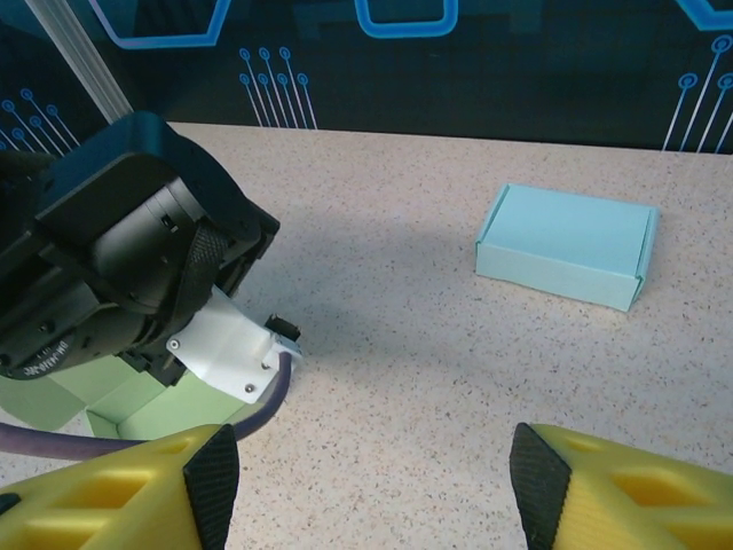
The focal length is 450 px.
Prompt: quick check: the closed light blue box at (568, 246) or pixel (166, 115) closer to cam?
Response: the closed light blue box at (568, 246)

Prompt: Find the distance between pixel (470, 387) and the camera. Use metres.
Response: roughly 0.399 metres

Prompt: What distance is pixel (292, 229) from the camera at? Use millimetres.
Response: roughly 585 millimetres

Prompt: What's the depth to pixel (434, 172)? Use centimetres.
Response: roughly 61.0 centimetres

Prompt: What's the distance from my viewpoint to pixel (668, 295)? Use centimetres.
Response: roughly 42.3 centimetres

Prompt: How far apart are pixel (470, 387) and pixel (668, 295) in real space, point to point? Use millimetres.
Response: roughly 213 millimetres

